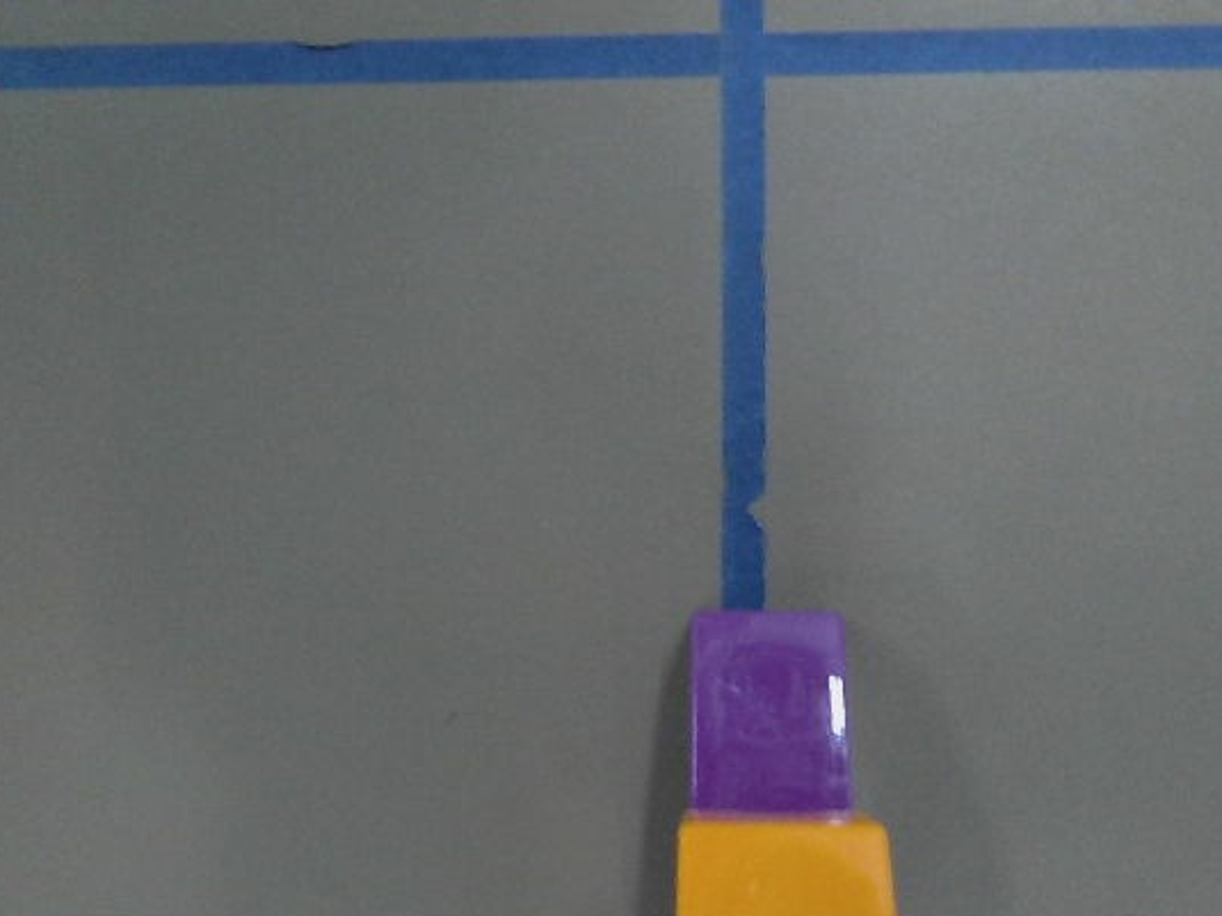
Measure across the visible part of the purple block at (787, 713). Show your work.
Real span: about 3.0 cm
Endpoints: (690, 713), (846, 713)
Span in pixels = 846 - 690 = 156 px
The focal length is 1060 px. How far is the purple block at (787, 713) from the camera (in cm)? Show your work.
Distance = focal length * real span / span in pixels = 1060 * 3.0 / 156 = 20.4 cm
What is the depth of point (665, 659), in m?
0.23
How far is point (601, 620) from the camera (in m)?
0.23
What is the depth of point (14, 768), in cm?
23.5
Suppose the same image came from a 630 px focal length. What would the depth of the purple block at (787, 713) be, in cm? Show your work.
Distance = focal length * real span / span in pixels = 630 * 3.0 / 156 = 12.1 cm
